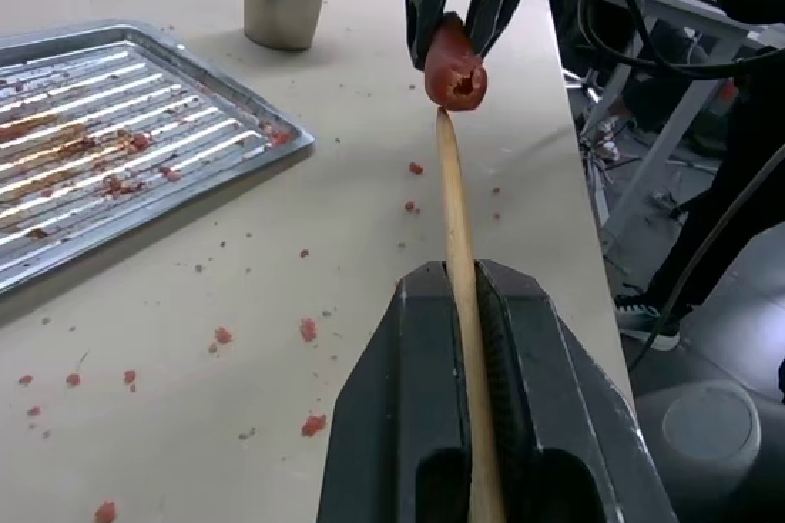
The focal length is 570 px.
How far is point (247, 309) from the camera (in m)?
0.211
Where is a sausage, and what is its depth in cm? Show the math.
Position in the image: (453, 69)
Opposite edges: (426, 61), (482, 61)
Span in pixels = 482 − 426 = 56 px
Physical span ≈ 1.7 cm
Distance from the camera = focal length × physical span / span in pixels = 570 × 1.7 / 56 = 17.3 cm
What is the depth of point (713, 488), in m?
0.352
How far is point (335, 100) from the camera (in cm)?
35.5
